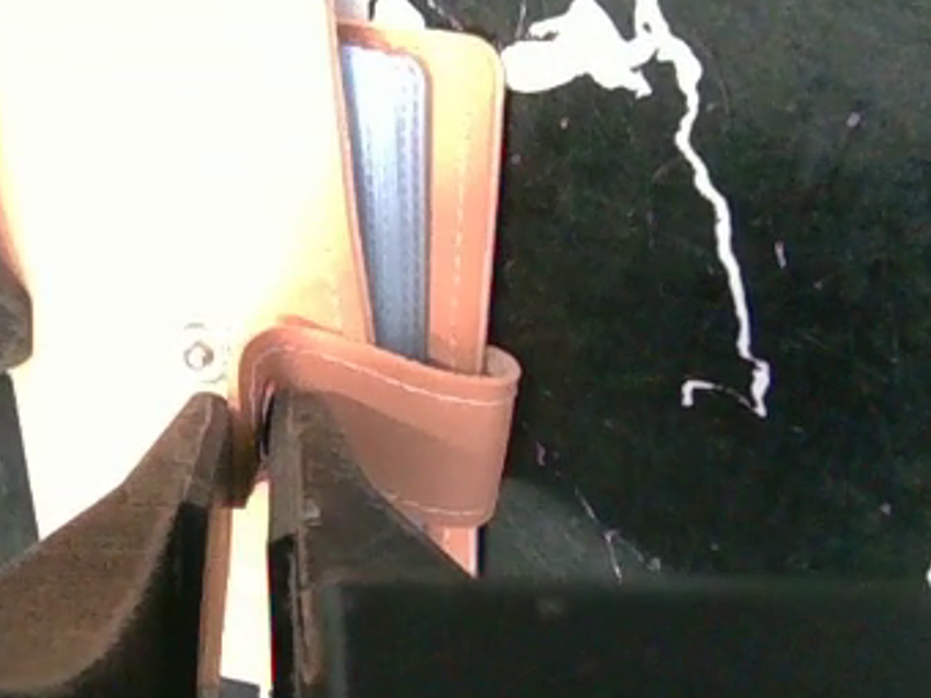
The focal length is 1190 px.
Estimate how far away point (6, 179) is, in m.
0.168
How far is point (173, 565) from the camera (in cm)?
9.7
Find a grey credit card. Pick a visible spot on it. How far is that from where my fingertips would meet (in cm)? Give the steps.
Where the fingertips would meet: pixel (248, 418), depth ≈ 14.9 cm
Grey credit card: pixel (384, 86), depth ≈ 14.4 cm
Forward = object depth - fingertip depth = 14.4 - 14.9 = -0.5 cm
Right of the fingertips ≈ 1.7 cm
Down from the fingertips ≈ -4.1 cm
Distance = √(forward² + right² + down²) = √((-0.5)² + 1.7² + (-4.1)²) = 4.5 cm
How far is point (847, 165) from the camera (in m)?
0.124
